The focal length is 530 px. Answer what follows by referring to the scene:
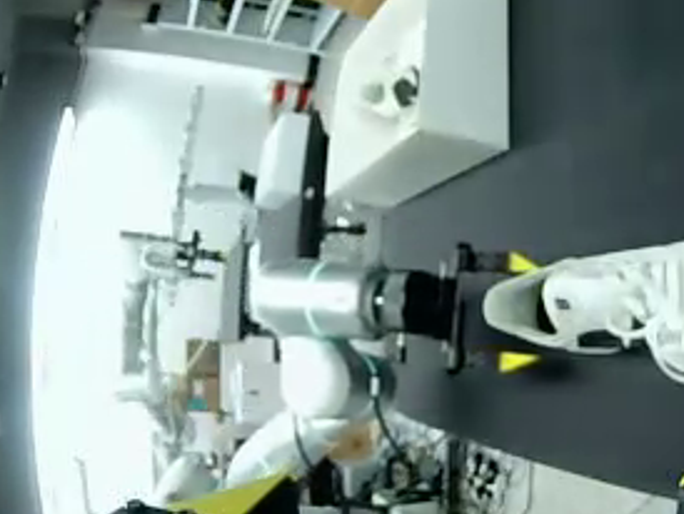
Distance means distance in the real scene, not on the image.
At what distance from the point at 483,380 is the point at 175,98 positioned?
4.96 m

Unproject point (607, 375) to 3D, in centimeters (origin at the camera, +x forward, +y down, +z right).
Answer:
(47.3, 11.9, 26.3)

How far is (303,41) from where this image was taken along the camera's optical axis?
5.07 m

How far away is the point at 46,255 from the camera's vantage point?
444.8 cm

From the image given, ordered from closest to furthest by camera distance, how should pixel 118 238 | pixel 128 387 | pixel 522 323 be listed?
1. pixel 522 323
2. pixel 128 387
3. pixel 118 238

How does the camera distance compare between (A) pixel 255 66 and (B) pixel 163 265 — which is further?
(A) pixel 255 66

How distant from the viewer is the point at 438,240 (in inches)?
33.38

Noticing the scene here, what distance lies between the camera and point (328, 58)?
4.90m

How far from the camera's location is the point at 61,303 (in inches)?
175.85

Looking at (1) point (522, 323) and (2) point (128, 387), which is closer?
(1) point (522, 323)

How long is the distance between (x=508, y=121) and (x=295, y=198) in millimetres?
1319

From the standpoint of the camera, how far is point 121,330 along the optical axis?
1678 mm

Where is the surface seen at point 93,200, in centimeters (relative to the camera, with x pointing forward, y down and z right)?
(462.7, -55.1, -239.4)

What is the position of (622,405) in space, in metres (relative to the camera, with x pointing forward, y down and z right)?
(0.449, 0.146, 0.269)

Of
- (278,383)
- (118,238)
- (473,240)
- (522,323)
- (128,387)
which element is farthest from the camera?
(278,383)

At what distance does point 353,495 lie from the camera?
8.093 ft

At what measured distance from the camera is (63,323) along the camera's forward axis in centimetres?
445.4

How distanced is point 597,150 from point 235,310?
2878 millimetres

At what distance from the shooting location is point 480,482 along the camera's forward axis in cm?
184.1

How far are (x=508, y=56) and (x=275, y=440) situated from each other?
652mm

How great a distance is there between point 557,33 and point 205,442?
15.013ft

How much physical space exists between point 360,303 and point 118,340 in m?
1.33
